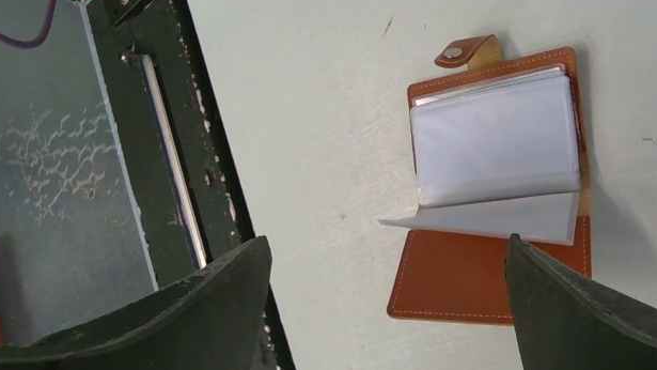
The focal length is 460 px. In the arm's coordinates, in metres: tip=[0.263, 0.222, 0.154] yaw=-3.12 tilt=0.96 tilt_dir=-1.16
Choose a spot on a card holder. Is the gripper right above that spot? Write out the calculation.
Card holder: at (451, 281)
Going straight down, the gripper lands at: (480, 223)
Gap right in the image ≈ -0.017 m
Gap up in the image ≈ -0.032 m
Image right, in the arm's axes = (cos(yaw), sin(yaw)) = (cos(-3.12), sin(-3.12)) = (-1.000, -0.022)
Image up, in the arm's axes = (-sin(yaw), cos(yaw)) = (0.022, -1.000)
Move = gap right · image right + gap up · image up = -0.017 · (-1.000, -0.022) + (-0.032) · (0.022, -1.000) = (0.016, 0.032) m
Target = tip + move = (0.263, 0.222) + (0.016, 0.032) = (0.279, 0.254) m
Length of the move = √(0.016² + 0.032²) = 0.036 m
Lined up (within 0.02 m)? 0.036 ≥ 0.02, so no
